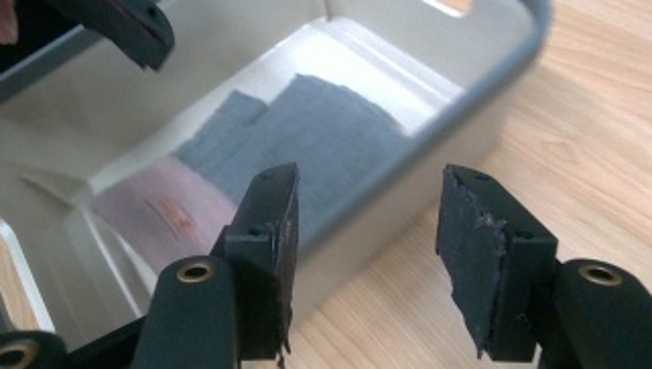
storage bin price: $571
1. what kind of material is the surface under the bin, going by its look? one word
wood
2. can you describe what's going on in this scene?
Two dark gripper fingers are open in the foreground, with a light plastic bin behind them on a wood-grain surface. Some folded cloth is lying in the bin, and another dark gripper-like part pokes in at the top left. The view is a bit blurry.
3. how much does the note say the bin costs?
The note says the bin costs $571.
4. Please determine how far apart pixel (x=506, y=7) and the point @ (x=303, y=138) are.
4.9 inches.
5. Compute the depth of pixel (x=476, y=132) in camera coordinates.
8.5 inches.
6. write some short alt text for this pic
Black gripper jaws in front of a pale plastic bin with folded cloths inside, on a wooden surface.
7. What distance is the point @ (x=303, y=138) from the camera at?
10.2 inches.
